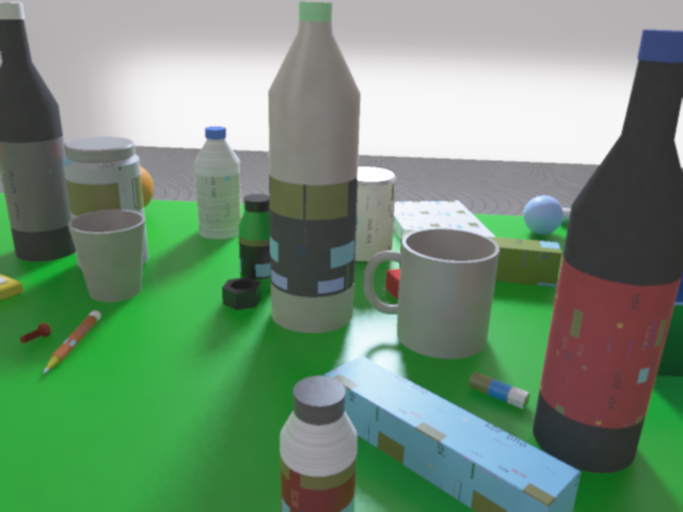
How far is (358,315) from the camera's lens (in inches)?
26.37

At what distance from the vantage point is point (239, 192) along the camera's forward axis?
87.2 centimetres

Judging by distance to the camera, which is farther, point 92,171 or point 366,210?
point 366,210

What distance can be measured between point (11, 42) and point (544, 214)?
2.343 feet

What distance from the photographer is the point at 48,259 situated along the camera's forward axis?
78.2cm

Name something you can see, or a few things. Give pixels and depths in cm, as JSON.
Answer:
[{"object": "box", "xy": [453, 445], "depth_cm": 41.8}, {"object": "bottle", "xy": [31, 149], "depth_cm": 73.0}, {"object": "bolt", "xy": [34, 334], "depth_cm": 59.8}]

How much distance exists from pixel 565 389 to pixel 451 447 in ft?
0.313

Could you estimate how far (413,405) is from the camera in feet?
1.502

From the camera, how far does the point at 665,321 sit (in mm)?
413

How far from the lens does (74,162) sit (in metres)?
0.697

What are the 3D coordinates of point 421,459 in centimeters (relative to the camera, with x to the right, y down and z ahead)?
(5.6, 14.3, 43.8)

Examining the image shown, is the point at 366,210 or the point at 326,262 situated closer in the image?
the point at 326,262

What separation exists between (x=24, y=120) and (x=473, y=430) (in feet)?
1.985

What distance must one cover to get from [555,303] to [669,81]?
0.164m

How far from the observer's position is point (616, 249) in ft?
1.285

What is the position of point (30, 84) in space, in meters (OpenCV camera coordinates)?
(-0.359, -0.198, 0.718)

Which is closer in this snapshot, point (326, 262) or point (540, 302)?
point (326, 262)

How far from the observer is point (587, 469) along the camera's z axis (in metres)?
0.452
